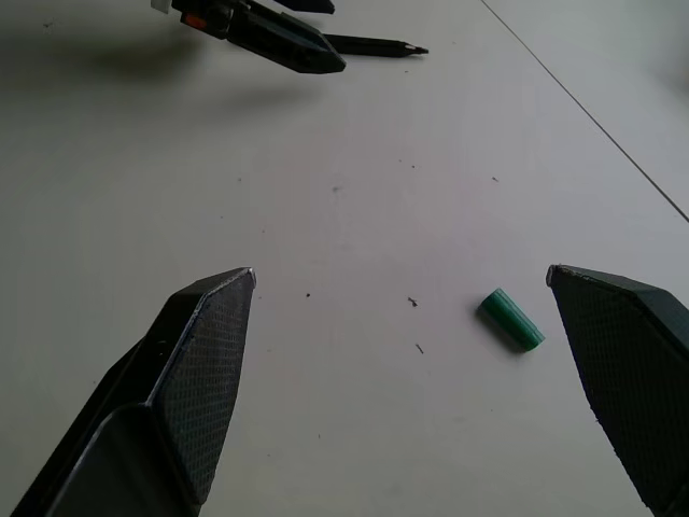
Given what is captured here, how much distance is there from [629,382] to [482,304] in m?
0.133

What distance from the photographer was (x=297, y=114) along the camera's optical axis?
0.259m

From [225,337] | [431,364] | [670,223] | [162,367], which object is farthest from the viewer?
[670,223]

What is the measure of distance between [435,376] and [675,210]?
0.199 metres

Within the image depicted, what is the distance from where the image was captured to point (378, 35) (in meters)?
0.319

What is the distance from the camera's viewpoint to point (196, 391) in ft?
0.223

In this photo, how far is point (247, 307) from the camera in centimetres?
9.9

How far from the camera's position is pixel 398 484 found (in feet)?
0.507

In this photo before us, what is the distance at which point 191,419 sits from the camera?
66mm

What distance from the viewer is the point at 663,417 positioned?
64 mm

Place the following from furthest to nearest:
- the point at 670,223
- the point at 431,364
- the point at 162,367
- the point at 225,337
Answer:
the point at 670,223
the point at 431,364
the point at 225,337
the point at 162,367

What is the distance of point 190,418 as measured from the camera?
0.216ft

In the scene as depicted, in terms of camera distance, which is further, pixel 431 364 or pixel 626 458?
pixel 431 364

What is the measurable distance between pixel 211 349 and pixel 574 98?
0.332 metres

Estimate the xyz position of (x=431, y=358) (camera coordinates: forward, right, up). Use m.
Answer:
(0.186, 0.041, -0.044)

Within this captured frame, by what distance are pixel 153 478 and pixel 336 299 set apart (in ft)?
0.457

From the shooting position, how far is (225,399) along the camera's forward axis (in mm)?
82

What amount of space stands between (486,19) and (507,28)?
0.019m

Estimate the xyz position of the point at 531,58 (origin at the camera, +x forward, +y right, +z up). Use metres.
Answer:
(0.335, 0.153, 0.159)

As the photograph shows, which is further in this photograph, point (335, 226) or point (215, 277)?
point (335, 226)

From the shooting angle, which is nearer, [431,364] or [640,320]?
[640,320]

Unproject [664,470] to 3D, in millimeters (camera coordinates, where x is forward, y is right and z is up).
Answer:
(66, 51, -33)

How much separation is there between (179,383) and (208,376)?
0.011 metres
